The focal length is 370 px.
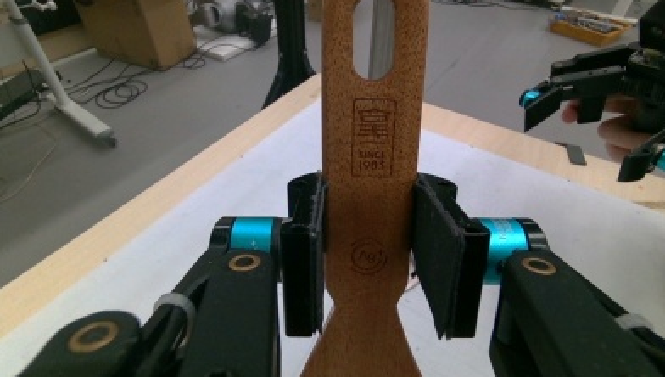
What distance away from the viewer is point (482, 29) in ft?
8.17

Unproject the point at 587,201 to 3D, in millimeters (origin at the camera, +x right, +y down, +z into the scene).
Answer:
(311, 15, 444)

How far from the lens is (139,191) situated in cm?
134.6

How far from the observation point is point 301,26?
1330 millimetres

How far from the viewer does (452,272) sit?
0.07m

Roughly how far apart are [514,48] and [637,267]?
2.26 metres

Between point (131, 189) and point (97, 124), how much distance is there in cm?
40.0

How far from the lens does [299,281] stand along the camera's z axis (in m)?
0.07

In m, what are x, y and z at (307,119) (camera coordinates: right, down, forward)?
(-0.038, -0.105, 0.564)

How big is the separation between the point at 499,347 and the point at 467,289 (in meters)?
0.01

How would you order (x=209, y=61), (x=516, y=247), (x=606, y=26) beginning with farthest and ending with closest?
(x=606, y=26), (x=209, y=61), (x=516, y=247)

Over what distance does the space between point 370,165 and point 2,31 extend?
1.95 m

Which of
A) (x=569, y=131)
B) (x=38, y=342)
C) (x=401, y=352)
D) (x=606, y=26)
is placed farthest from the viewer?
(x=606, y=26)

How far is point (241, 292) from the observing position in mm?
62

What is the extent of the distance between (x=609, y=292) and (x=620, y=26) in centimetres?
282.2

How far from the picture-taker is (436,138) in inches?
21.00

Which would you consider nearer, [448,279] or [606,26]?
[448,279]

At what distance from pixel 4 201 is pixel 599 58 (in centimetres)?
173.6

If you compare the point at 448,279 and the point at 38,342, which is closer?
the point at 448,279

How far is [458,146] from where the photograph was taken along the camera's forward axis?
0.52 metres

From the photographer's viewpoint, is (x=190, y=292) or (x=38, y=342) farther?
(x=38, y=342)

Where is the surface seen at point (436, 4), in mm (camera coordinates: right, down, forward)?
(823, -1454, 2885)

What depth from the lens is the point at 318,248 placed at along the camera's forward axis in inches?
2.96
